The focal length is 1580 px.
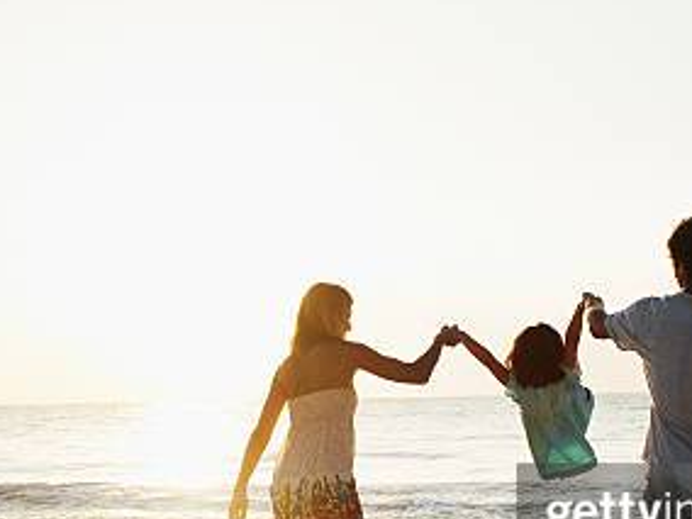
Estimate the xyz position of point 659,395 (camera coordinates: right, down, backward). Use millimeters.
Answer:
(1285, 560, -6458)

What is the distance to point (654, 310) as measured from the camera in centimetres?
649

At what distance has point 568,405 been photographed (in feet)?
23.5

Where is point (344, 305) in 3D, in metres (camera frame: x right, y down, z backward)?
(-0.01, 0.21, -7.28)

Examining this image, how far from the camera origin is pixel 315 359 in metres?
7.25

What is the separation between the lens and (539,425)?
718cm

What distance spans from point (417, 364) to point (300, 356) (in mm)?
587

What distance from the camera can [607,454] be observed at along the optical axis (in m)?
36.4

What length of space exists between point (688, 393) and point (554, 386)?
2.99 feet

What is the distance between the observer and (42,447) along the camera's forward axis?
44.5m

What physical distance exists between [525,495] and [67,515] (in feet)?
22.1

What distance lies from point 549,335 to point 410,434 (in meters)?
40.0

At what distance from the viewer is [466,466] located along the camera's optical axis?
3180 centimetres

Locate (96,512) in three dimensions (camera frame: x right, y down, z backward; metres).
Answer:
(-3.63, 3.68, -22.95)

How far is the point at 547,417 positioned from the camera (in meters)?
7.18

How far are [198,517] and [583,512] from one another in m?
5.37

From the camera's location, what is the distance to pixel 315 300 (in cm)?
721

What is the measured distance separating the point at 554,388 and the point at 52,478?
24.6m
